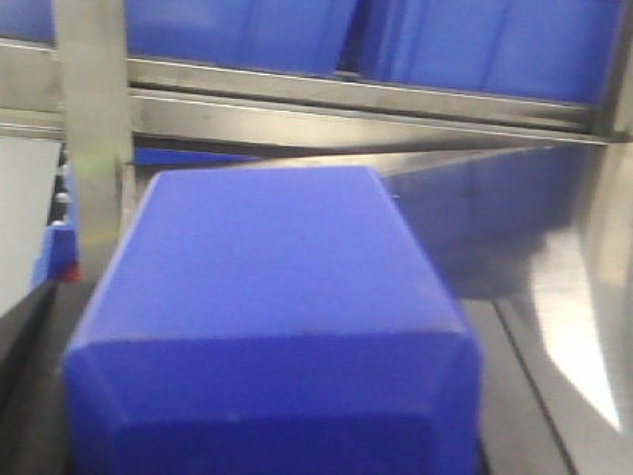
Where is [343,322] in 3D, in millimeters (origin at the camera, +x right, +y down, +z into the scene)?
(3, 9, 76)

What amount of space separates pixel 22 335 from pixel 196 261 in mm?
28

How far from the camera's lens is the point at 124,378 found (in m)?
0.072

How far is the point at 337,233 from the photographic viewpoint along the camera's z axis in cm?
9.6

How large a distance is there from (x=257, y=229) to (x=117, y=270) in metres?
0.020

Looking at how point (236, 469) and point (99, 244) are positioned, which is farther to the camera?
point (99, 244)

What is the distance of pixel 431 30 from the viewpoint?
0.840m

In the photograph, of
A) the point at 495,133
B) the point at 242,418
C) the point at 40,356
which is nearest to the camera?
the point at 242,418

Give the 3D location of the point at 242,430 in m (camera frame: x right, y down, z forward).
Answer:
(-0.007, 0.018, 0.071)

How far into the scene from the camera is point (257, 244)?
9.3 cm

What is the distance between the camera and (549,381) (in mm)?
98

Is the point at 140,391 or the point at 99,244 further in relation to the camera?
the point at 99,244

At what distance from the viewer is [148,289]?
3.22 inches

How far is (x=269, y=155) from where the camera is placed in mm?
784

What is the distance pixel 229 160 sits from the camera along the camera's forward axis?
746mm

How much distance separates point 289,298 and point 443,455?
0.022 metres

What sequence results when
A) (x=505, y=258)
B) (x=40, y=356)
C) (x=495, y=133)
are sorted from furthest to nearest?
(x=495, y=133) > (x=505, y=258) > (x=40, y=356)

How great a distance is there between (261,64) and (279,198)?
779 millimetres

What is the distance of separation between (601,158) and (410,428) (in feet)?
2.700

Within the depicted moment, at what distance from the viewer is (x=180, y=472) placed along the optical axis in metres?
0.073

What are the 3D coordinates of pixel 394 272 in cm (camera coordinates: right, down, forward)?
(0.9, 0.4, 8.6)

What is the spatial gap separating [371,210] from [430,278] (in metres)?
0.021

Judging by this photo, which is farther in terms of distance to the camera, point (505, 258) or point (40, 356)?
point (505, 258)
